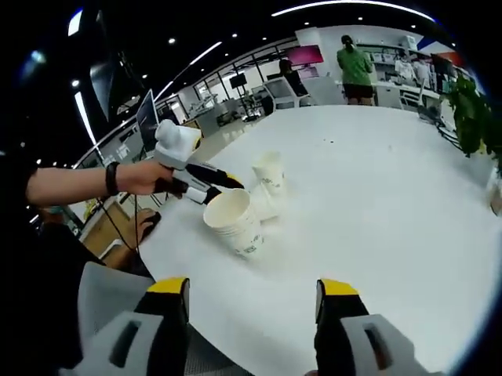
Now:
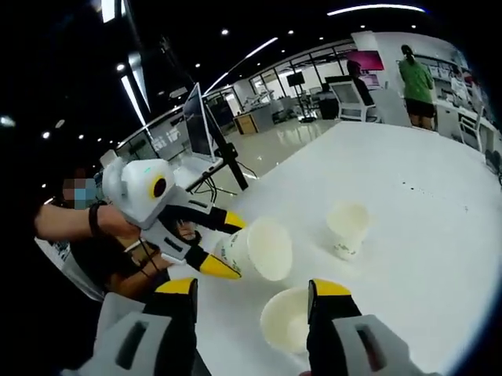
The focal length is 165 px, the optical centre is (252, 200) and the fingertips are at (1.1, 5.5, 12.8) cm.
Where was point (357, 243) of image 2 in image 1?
[278, 175]
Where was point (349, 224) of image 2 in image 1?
[267, 161]
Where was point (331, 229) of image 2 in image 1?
[256, 168]
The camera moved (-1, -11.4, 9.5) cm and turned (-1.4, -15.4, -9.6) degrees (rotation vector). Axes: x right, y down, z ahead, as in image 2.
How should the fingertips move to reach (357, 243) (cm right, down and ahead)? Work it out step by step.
Match in image 1: (278, 175)
Lens distortion: too large to triangulate
Estimated depth ≈ 21.9 cm
Right of the camera ≈ 16.8 cm
Down from the camera ≈ 6.9 cm
From the fingertips = (right, down, depth) − fingertips = (16.8, 6.9, 21.9) − (1.1, 5.5, 12.8) = (15.7, 1.4, 9.1) cm
Between the fingers? no
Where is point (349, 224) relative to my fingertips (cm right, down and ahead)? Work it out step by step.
Match in image 1: (267, 161)
Lens distortion: too large to triangulate
Estimated depth ≈ 22.2 cm
Right of the camera ≈ 15.0 cm
Down from the camera ≈ 3.8 cm
From the fingertips = (right, down, depth) − fingertips = (15.0, 3.8, 22.2) − (1.1, 5.5, 12.8) = (13.9, -1.7, 9.4) cm
Between the fingers? no
